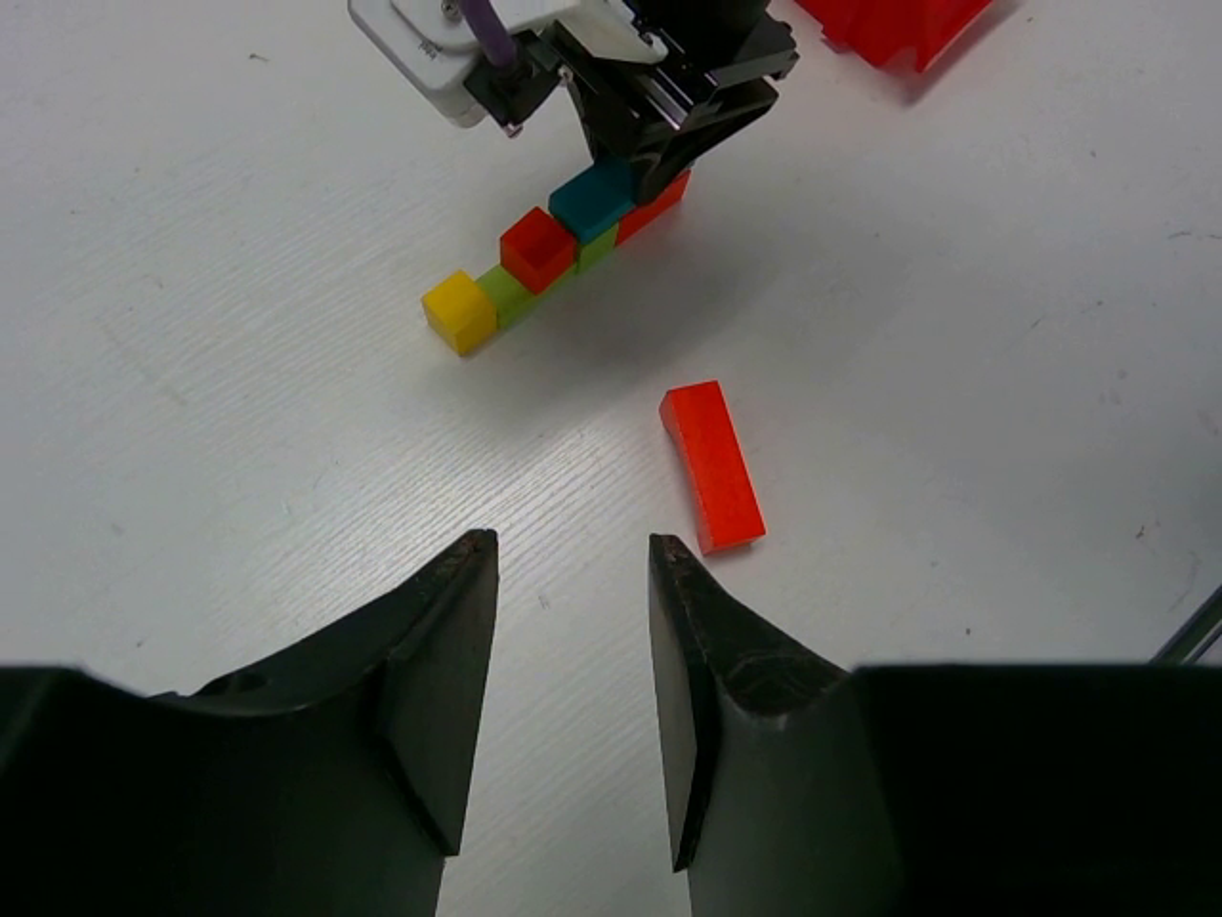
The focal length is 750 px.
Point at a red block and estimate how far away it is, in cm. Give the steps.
Location: (697, 421)
Edges: (688, 387), (734, 545)
Span in the image = sqrt((734 - 688)^2 + (545 - 387)^2) = 165 px
Real span: about 7.5 cm
Depth = focal length * real span / span in the image = 750 * 7.5 / 165 = 34.1 cm
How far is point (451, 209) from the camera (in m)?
0.39
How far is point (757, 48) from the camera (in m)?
0.26
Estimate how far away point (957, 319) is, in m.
0.40
